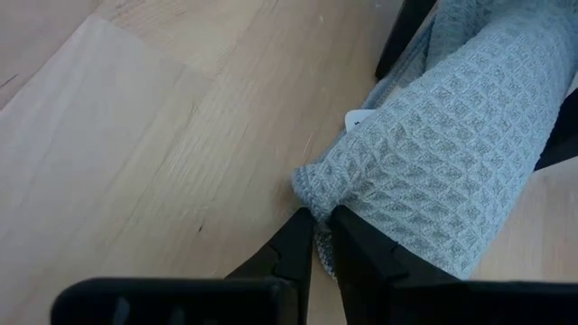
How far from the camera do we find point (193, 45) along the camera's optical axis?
0.350 ft

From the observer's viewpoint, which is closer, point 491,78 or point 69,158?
point 69,158

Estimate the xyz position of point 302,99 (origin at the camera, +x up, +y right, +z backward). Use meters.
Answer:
(0.027, 0.005, -0.118)

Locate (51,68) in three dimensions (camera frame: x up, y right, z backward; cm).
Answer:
(3.0, -7.4, -8.9)

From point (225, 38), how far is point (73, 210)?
0.078 m

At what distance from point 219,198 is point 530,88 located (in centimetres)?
12.0

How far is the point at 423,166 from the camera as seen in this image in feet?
0.331

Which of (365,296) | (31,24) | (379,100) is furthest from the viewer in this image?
(379,100)

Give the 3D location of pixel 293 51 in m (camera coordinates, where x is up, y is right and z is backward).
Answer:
(0.047, 0.001, -0.122)

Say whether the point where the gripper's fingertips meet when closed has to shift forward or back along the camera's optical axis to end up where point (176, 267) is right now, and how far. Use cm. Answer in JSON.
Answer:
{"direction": "back", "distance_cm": 2.0}

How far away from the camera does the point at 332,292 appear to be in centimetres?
10.7

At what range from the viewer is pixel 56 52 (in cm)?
9.0

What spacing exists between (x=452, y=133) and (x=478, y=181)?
0.019 m

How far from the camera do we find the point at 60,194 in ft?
0.271

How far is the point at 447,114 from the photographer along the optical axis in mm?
103

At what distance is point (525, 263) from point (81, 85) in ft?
0.675

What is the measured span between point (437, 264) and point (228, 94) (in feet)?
0.308

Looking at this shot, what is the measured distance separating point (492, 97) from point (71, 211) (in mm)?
142

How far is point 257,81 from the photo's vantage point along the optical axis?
11.3 centimetres

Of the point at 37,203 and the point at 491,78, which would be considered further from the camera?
the point at 491,78

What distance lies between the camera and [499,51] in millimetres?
108

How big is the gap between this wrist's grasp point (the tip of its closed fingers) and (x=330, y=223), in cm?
1.4

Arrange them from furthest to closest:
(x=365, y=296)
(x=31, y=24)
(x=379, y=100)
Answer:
(x=379, y=100) → (x=31, y=24) → (x=365, y=296)

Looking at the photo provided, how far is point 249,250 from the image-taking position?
0.324ft

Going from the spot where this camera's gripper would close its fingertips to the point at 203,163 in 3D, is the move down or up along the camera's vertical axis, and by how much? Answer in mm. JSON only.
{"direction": "up", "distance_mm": 20}

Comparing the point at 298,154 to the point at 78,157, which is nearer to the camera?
the point at 78,157

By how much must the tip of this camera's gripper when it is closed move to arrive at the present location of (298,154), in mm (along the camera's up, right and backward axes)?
(23, -7, -3)
